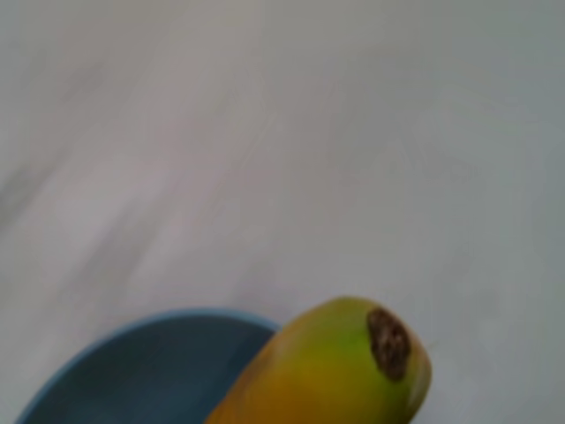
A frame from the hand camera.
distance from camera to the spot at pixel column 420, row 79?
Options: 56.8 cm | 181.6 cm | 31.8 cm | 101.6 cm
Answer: 31.8 cm
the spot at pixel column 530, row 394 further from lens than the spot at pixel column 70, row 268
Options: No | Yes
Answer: No
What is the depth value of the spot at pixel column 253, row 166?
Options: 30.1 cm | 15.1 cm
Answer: 30.1 cm
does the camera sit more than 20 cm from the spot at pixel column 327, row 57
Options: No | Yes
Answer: Yes
